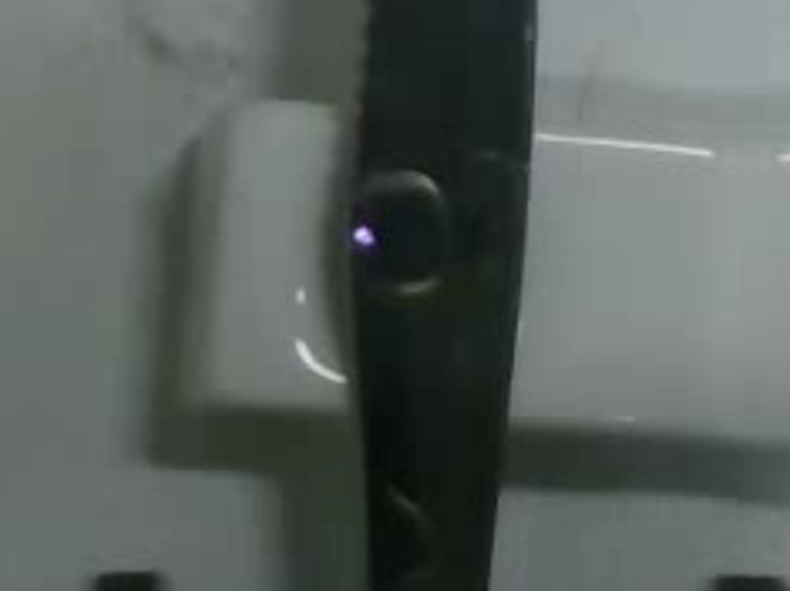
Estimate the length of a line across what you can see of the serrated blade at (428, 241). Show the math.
Real size ≈ 1.6 cm
Endpoints: (350, 236), (521, 247)
Apparent size = √((521 - 350)² + (247 - 236)²) = 171 px
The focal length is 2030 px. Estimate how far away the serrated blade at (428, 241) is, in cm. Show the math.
Depth = focal length · real size / apparent size = 2030 · 1.6 / 171 = 19.0 cm
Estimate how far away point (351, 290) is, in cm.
19.4
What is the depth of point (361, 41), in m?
0.213
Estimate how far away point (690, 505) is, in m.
0.210
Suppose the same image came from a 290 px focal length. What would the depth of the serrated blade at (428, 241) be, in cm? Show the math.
Depth = focal length · real size / apparent size = 290 · 1.6 / 171 = 2.7 cm
